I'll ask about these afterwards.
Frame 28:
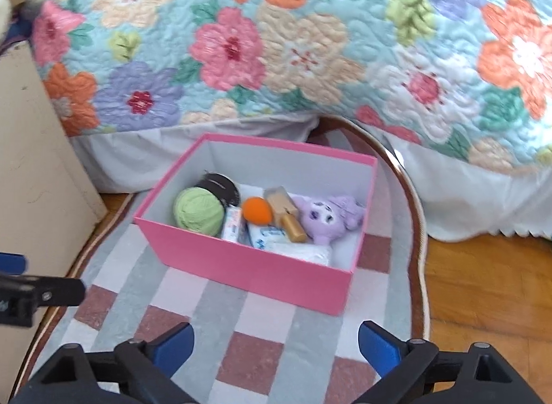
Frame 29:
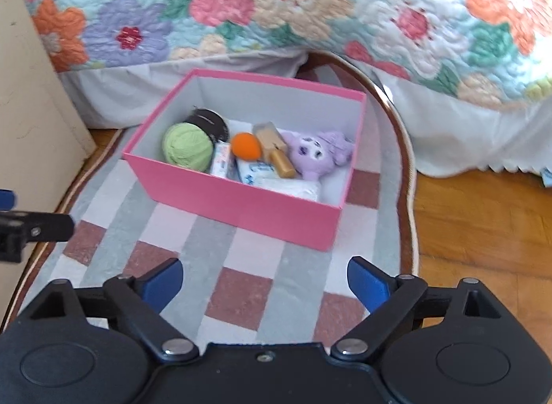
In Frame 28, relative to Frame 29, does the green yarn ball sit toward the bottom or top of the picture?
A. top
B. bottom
B
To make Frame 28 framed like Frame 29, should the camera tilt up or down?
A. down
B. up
A
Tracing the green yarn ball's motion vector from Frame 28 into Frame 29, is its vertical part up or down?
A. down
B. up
B
